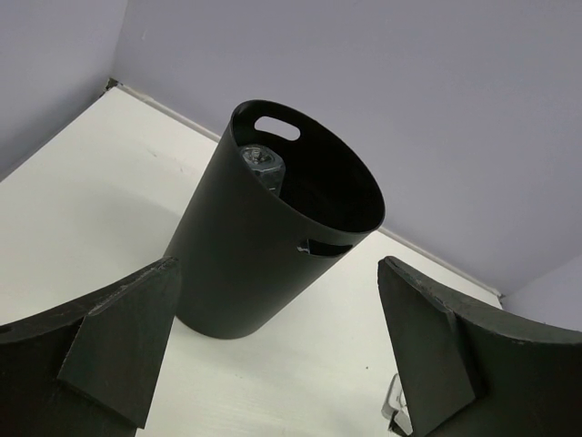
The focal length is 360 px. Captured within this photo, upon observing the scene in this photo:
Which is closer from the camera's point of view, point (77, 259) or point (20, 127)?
point (77, 259)

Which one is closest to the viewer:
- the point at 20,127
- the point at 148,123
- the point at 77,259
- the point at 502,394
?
the point at 502,394

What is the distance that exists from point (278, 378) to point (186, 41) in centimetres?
61.4

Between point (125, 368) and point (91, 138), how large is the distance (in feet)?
1.878

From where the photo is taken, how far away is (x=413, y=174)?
828mm

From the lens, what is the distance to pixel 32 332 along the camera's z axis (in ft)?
0.238

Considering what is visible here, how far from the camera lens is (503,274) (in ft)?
3.380

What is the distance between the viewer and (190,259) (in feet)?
1.329

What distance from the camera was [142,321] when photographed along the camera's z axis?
11.4 cm

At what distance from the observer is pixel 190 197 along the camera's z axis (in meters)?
0.605

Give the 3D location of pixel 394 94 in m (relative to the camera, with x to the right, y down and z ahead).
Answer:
(0.201, -0.258, 0.707)

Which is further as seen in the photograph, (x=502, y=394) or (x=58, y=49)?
(x=58, y=49)

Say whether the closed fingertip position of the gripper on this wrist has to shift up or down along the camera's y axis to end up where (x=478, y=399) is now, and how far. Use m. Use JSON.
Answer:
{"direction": "down", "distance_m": 0.018}

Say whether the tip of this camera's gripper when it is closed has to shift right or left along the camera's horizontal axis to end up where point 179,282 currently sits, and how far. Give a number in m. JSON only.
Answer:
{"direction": "left", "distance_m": 0.043}

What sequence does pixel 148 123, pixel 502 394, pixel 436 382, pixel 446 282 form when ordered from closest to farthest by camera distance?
pixel 502 394 < pixel 436 382 < pixel 148 123 < pixel 446 282

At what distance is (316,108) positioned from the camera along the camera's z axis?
740 mm

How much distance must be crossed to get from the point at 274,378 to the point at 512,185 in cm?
70.9

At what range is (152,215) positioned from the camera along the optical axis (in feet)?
1.755

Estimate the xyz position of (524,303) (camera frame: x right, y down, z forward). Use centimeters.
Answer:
(67.2, 23.3, 102.7)

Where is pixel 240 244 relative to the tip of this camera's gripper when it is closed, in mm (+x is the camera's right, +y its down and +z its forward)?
(-46, 4, 200)

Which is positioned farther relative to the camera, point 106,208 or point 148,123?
point 148,123

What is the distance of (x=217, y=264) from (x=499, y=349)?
13.28 inches

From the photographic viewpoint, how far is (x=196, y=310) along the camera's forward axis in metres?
0.431

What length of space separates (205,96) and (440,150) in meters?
0.521

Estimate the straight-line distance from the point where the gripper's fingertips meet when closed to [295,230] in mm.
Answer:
169

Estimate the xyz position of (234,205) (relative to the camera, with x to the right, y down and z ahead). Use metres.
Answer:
(-0.056, -0.017, 0.333)

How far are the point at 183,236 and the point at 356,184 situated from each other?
220 mm
